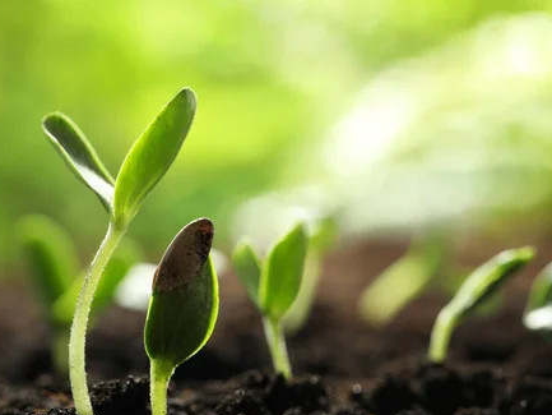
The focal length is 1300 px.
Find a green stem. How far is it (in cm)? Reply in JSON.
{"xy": [82, 322], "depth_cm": 18.9}
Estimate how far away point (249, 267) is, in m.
0.214
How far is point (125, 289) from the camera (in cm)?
24.5
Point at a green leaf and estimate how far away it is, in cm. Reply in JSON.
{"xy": [182, 298], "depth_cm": 18.4}
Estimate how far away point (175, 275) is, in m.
0.183
